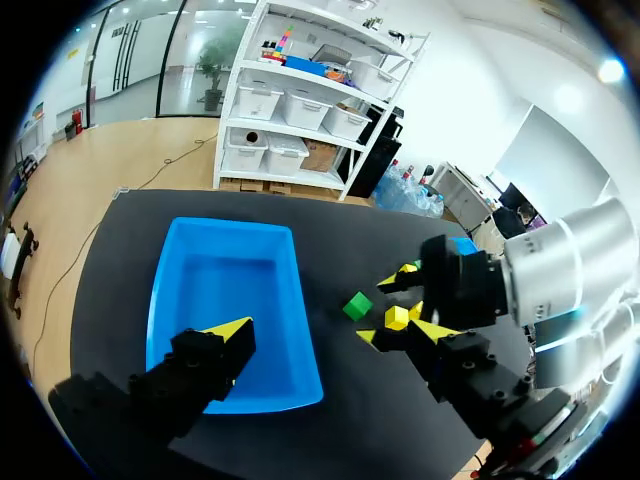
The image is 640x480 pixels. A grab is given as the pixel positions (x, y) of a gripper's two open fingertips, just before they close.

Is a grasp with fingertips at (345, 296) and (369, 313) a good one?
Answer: Yes

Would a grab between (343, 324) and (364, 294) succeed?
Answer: Yes

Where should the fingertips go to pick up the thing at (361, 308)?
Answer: [[335, 305], [372, 311]]

